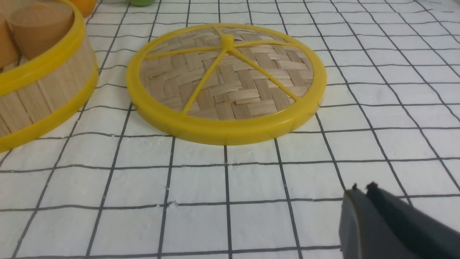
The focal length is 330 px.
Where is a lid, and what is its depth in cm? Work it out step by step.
Location: (230, 82)
Edges: (127, 84), (326, 84)
Span in the image = 326 − 127 = 199 px
Actual span ≈ 21.0 cm
Distance = focal length × actual span ÷ span in the image = 330 × 21.0 ÷ 199 = 34.8 cm
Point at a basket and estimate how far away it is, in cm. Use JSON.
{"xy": [46, 90], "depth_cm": 29.7}
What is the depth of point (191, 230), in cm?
23.9
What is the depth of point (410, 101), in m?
0.357
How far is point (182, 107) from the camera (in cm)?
31.2
